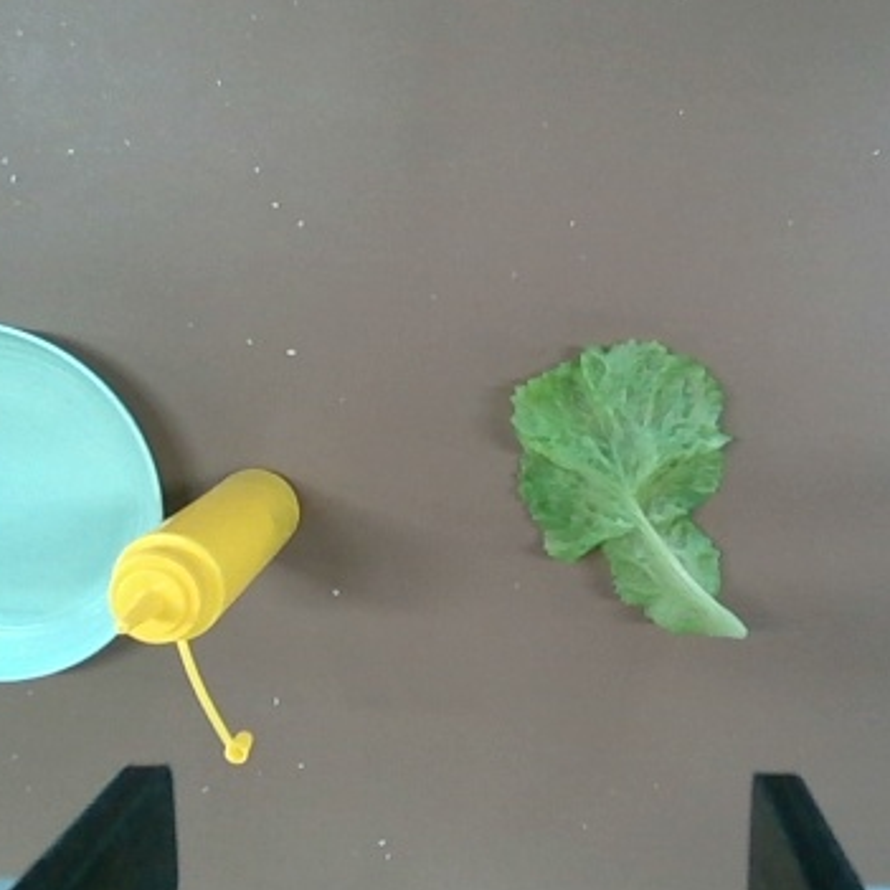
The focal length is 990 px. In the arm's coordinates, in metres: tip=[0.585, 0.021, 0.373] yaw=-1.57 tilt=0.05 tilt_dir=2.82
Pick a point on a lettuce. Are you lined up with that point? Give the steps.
Lettuce: at (622, 439)
Going straight down, the gripper lands at: (519, 442)
Gap right in the picture ≈ 0.054 m
Gap up in the picture ≈ 0.001 m
Picture right, in the arm's axes = (cos(yaw), sin(yaw)) = (cos(-1.57), sin(-1.57)) = (0.001, -1.000)
Picture up, in the arm's axes = (-sin(yaw), cos(yaw)) = (1.000, 0.001)
Move = gap right * picture right + gap up * picture up = 0.054 * (0.001, -1.000) + 0.001 * (1.000, 0.001) = (0.001, -0.054) m
Goal = tip + move = (0.585, 0.021) + (0.001, -0.054) = (0.586, -0.033) m
Distance to move = sqrt(0.001^2 + (-0.054)^2) = 0.054 m
Lined up (within 0.02 m)? 0.054 >= 0.02, so no
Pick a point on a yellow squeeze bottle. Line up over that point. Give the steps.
Yellow squeeze bottle: at (178, 579)
Going straight down, the gripper lands at: (519, 442)
Gap right in the picture ≈ -0.133 m
Gap up in the picture ≈ -0.032 m
Picture right, in the arm's axes = (cos(yaw), sin(yaw)) = (cos(-1.57), sin(-1.57)) = (0.001, -1.000)
Picture up, in the arm's axes = (-sin(yaw), cos(yaw)) = (1.000, 0.001)
Move = gap right * picture right + gap up * picture up = -0.133 * (0.001, -1.000) + (-0.032) * (1.000, 0.001) = (-0.032, 0.133) m
Goal = tip + move = (0.585, 0.021) + (-0.032, 0.133) = (0.553, 0.154) m
Distance to move = sqrt((-0.032)^2 + 0.133^2) = 0.137 m
Lined up before the move (within 0.02 m)? 0.137 >= 0.02, so no
